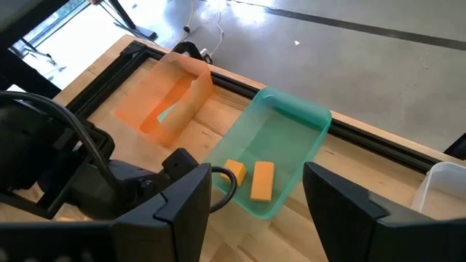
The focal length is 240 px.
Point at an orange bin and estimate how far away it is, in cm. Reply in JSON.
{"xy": [172, 86], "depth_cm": 56.7}
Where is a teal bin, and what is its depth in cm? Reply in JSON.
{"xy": [277, 132], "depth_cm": 42.7}
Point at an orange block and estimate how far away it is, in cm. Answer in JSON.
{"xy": [263, 178], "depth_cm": 37.6}
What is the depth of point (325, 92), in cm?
158.0
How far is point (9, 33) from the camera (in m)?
0.71
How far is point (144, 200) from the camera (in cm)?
21.1
